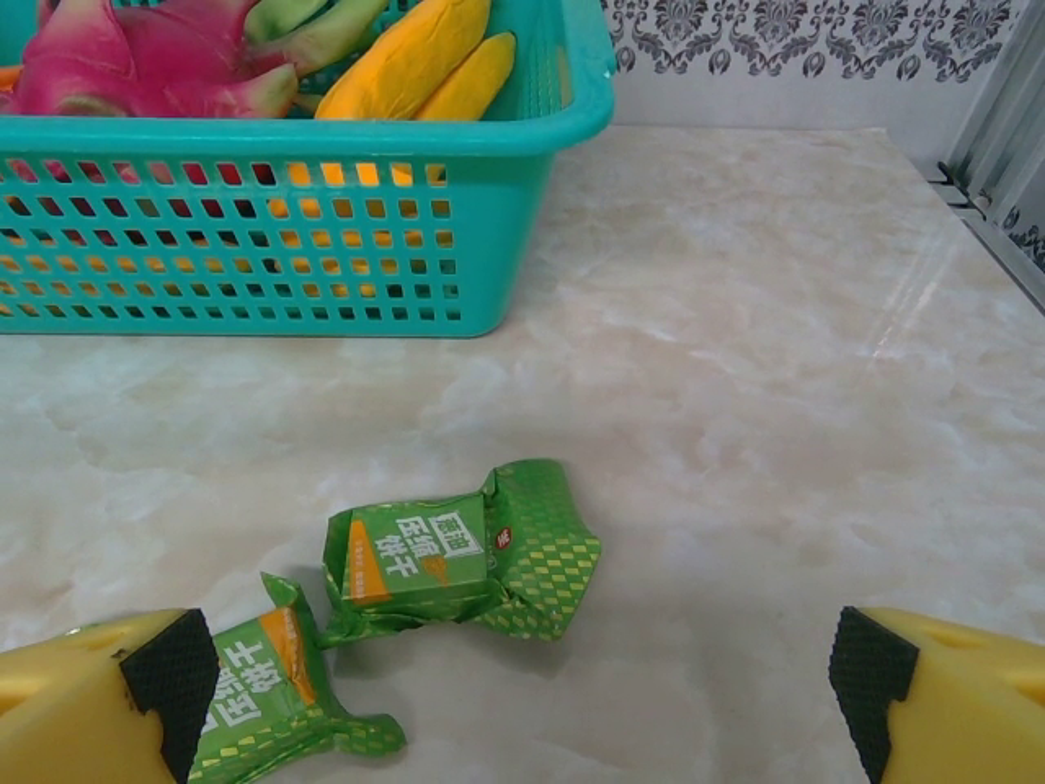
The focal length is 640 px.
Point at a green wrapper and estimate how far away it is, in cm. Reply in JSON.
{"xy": [502, 556], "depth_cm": 18.5}
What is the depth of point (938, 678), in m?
0.072
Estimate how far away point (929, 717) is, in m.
0.073
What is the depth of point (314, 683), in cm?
15.9
